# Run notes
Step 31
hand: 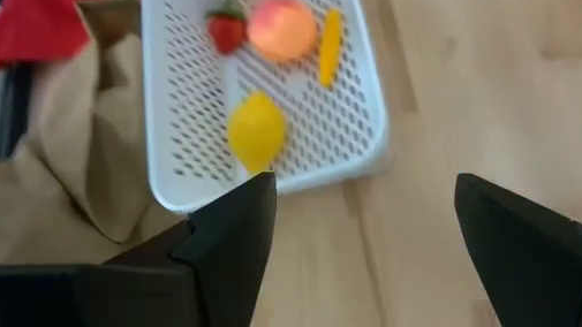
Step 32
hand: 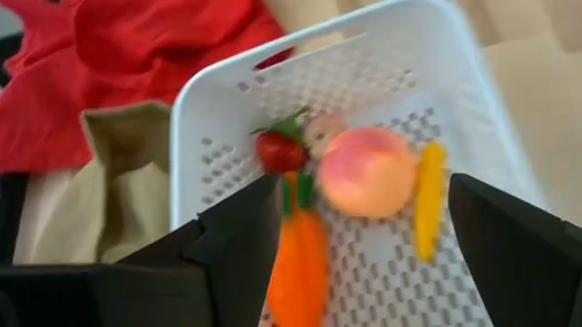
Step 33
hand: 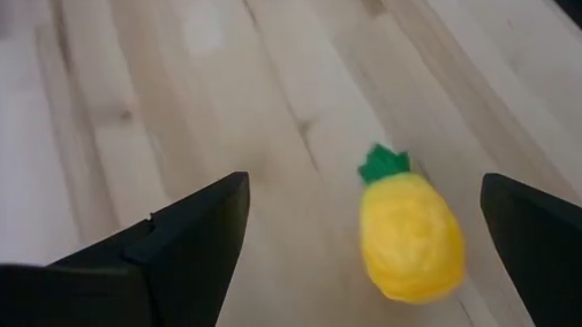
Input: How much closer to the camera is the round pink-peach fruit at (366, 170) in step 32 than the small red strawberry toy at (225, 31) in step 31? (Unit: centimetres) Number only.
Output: 12.5
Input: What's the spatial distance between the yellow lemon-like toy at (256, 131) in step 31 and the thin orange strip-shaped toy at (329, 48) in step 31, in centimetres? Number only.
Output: 8.7
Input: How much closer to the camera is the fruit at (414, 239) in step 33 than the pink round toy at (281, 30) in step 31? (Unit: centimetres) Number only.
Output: 12.1
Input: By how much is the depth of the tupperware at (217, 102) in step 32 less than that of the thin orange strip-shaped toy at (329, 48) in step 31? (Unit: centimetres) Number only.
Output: 9.0
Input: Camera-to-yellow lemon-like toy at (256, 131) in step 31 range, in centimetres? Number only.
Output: 27.1
